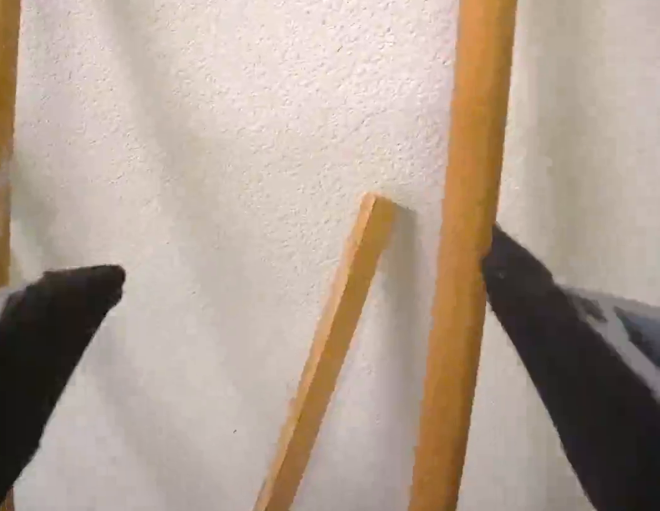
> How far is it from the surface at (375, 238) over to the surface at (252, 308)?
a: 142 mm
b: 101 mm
a
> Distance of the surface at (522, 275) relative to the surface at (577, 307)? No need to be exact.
15 mm
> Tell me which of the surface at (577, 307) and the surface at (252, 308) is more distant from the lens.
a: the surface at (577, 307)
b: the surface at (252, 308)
b
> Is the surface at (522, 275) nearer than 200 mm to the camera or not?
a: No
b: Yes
b
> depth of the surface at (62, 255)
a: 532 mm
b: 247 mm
a
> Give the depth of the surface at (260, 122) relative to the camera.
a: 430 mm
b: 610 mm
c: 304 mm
a
